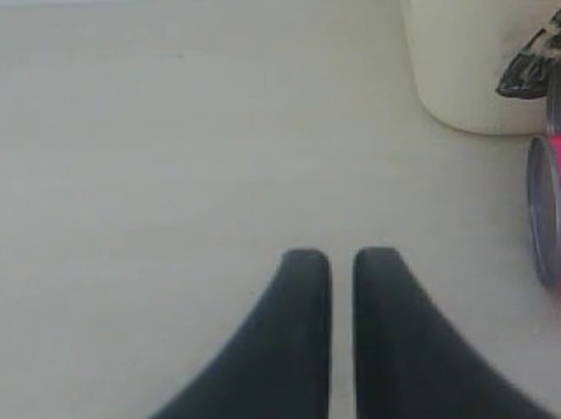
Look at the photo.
Is the spot at column 177, row 372 set back farther from the camera than the spot at column 187, row 89? True or false?
false
What's the camera's distance to the spot at column 180, row 358? Use a full sentence.
The distance from the camera to the spot at column 180, row 358 comes out to 372 millimeters.
How far back from the lens is the spot at column 261, row 348? Use a full sentence.
Relative to the camera, the spot at column 261, row 348 sits at a depth of 89 millimeters.
Estimate the camera's range to the spot at column 100, row 330. Use a full sentence.
The photo places the spot at column 100, row 330 at a depth of 389 millimeters.
